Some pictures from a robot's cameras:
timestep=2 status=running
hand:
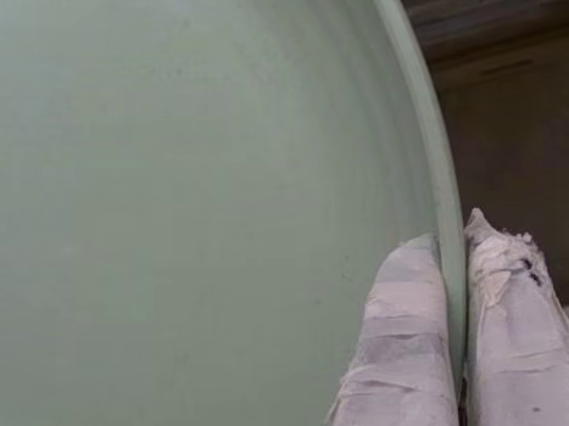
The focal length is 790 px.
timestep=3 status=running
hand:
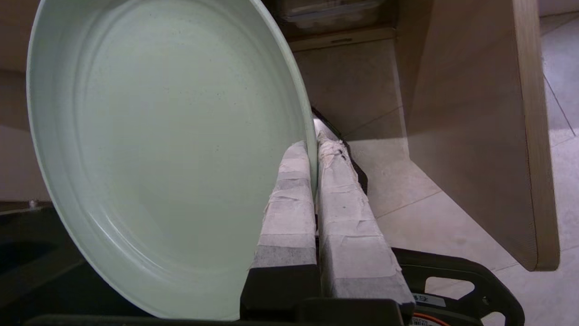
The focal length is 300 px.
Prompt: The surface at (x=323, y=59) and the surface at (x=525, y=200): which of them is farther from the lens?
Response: The surface at (x=323, y=59).

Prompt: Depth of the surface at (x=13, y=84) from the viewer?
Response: Roughly 103.2 cm.

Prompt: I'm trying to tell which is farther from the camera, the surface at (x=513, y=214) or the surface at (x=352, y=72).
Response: The surface at (x=352, y=72).

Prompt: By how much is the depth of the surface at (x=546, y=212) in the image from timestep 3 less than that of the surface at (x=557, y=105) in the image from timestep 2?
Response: 88.9 cm.

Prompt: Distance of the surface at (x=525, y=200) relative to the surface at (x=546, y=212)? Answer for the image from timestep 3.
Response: Roughly 1.6 cm.

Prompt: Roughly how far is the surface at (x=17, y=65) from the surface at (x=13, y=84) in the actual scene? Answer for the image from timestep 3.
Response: Roughly 16.5 cm.

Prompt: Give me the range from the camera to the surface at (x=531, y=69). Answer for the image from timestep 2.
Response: Roughly 113.7 cm.

